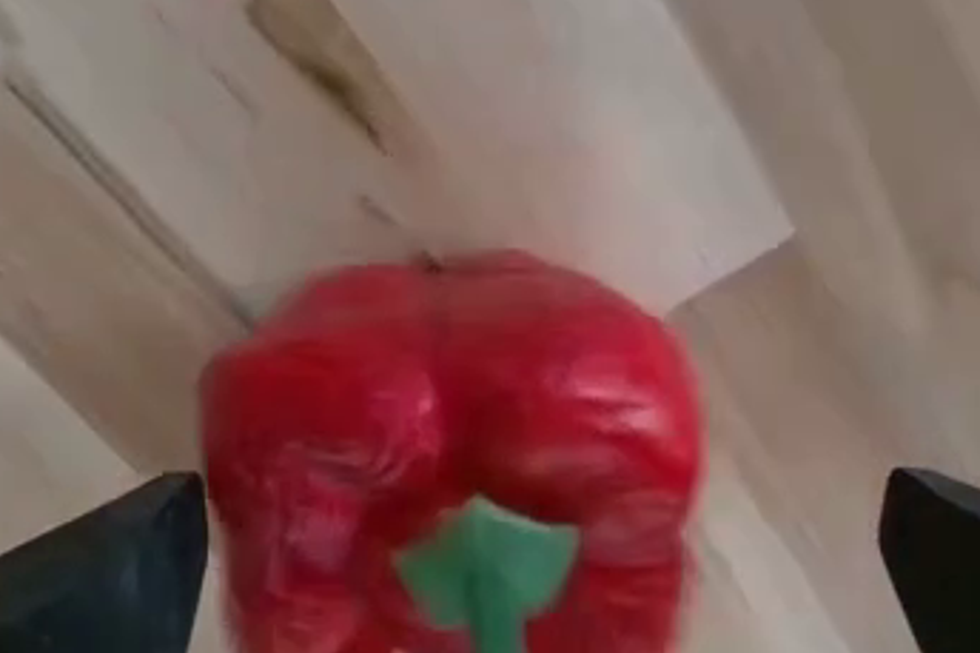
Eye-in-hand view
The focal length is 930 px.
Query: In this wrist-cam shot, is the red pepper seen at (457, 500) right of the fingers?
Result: no
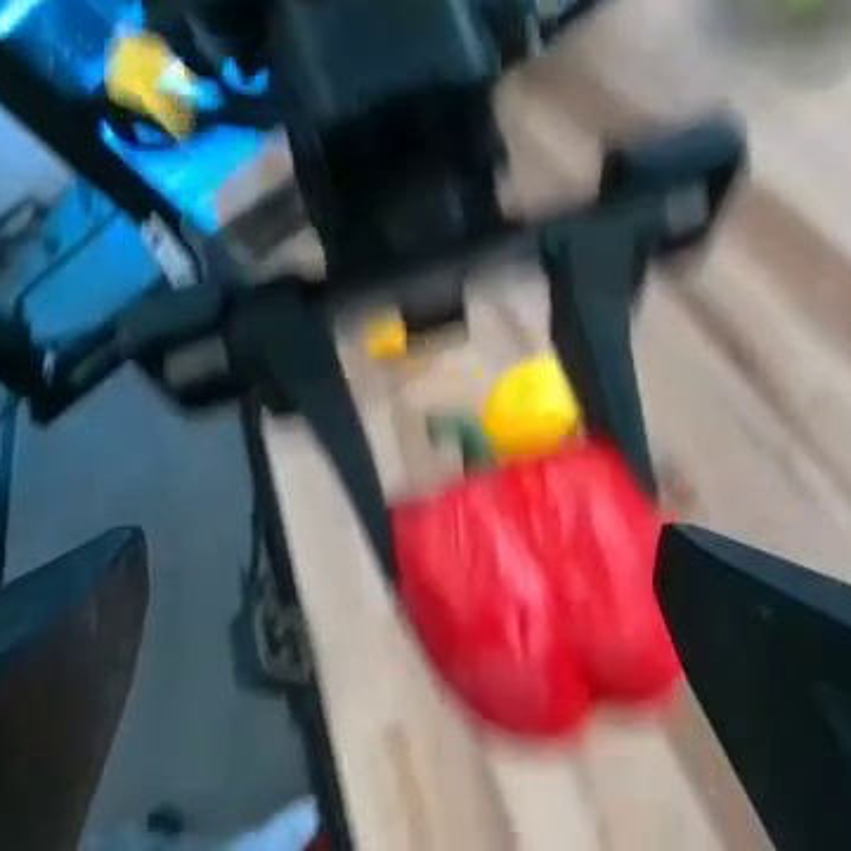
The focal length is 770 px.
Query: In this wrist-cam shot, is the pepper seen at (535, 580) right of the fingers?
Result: yes
